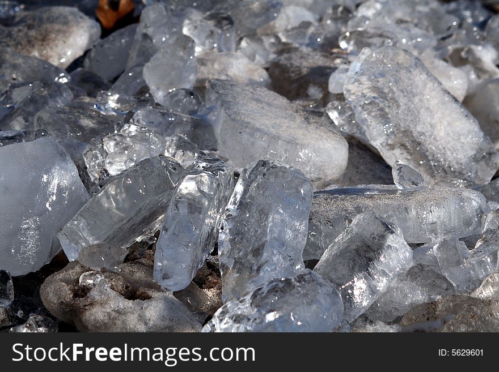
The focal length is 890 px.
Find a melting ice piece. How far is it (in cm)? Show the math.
Pixel: (397, 212)
Edges: (310, 217), (483, 208)
Apparent size = √((483 - 310)² + (217 - 208)²) = 173 px
Physical size ≈ 11.0 cm
Distance = focal length · physical size / apparent size = 890 · 11.0 / 173 = 56.6 cm
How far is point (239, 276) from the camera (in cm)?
51.9
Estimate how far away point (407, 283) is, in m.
0.53
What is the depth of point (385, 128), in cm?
64.2
